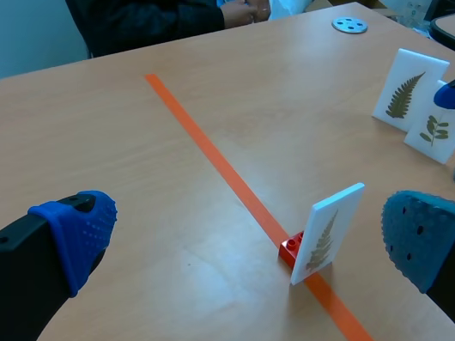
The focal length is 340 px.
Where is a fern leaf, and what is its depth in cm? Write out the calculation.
Pixel: (397, 108)
Endpoints: (394, 117), (411, 78)
Apparent size = √((411 − 394)² + (117 − 78)²) = 43 px
True size ≈ 5.9 cm
Depth = focal length × true size ÷ apparent size = 340 × 5.9 ÷ 43 = 46.7 cm
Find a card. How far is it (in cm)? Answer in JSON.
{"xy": [331, 216], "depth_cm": 27.8}
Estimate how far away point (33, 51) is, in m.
0.95
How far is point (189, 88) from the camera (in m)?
0.54
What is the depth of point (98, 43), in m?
0.86
